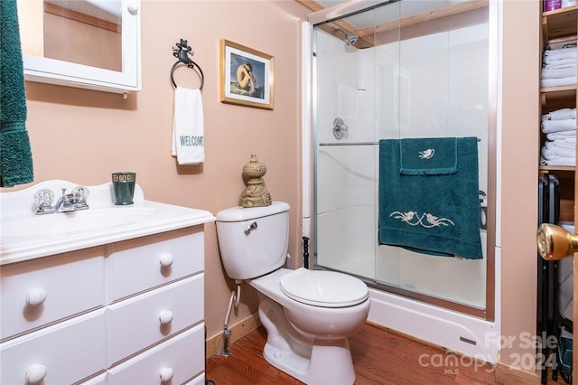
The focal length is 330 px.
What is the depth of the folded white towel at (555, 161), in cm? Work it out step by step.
Endpoints: (540, 162), (575, 162)
Real size ≈ 15.7 cm
Apparent size = 575 - 540 = 35 px
Depth = focal length × real size / apparent size = 330 × 15.7 / 35 = 148.0 cm
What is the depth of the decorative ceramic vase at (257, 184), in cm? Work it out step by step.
Endpoints: (254, 154), (254, 207)
Real size ≈ 28.7 cm
Apparent size = 207 - 154 = 53 px
Depth = focal length × real size / apparent size = 330 × 28.7 / 53 = 178.7 cm
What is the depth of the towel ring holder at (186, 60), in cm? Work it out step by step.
Endpoints: (177, 42), (177, 87)
Real size ≈ 20.8 cm
Apparent size = 87 - 42 = 45 px
Depth = focal length × real size / apparent size = 330 × 20.8 / 45 = 152.5 cm
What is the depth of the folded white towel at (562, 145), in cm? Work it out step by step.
Endpoints: (544, 145), (575, 144)
Real size ≈ 13.8 cm
Apparent size = √((575 - 544)² + (145 - 144)²) = 31 px
Depth = focal length × real size / apparent size = 330 × 13.8 / 31 = 146.9 cm
